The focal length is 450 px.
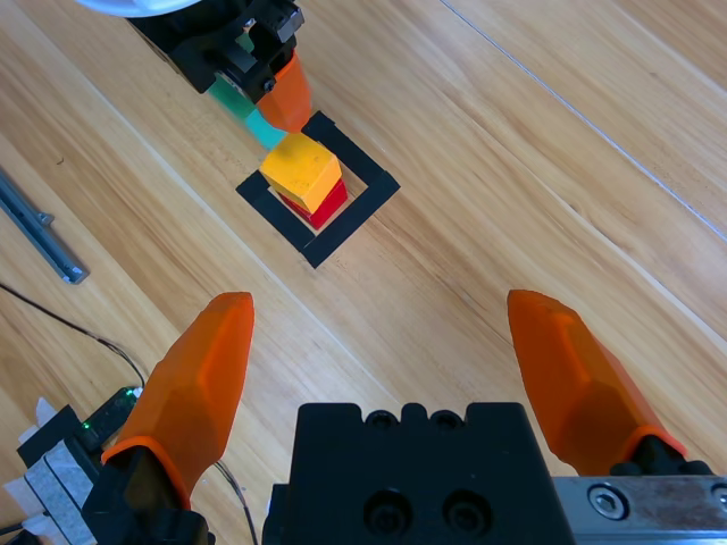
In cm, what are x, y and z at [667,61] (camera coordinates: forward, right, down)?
(38.7, 26.7, -19.3)

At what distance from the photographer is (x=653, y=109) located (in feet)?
1.250

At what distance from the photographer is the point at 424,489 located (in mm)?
68

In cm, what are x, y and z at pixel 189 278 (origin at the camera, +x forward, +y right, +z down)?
(38.2, -15.0, -0.3)

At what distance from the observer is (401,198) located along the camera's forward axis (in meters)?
0.382

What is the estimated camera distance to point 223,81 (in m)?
0.227

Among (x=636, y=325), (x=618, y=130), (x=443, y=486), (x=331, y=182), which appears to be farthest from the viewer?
(x=618, y=130)

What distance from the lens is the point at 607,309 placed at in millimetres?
360

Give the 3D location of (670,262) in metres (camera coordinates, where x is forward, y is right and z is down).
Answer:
(0.362, 0.253, -0.016)

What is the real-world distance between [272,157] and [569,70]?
27.8 centimetres

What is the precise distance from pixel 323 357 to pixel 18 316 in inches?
10.66

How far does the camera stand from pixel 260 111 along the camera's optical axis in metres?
0.233

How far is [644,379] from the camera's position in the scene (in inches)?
13.80

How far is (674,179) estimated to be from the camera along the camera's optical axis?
1.218 ft

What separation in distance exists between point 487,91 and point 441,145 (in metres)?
0.066

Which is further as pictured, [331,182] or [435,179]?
[435,179]

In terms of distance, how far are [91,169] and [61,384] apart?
0.628 feet

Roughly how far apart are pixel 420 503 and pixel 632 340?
14.04 inches

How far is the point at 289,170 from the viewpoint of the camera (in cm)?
30.6

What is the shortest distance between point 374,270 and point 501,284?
0.347 ft

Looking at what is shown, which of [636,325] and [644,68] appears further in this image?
[644,68]

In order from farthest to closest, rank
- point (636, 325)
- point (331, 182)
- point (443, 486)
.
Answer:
1. point (636, 325)
2. point (331, 182)
3. point (443, 486)
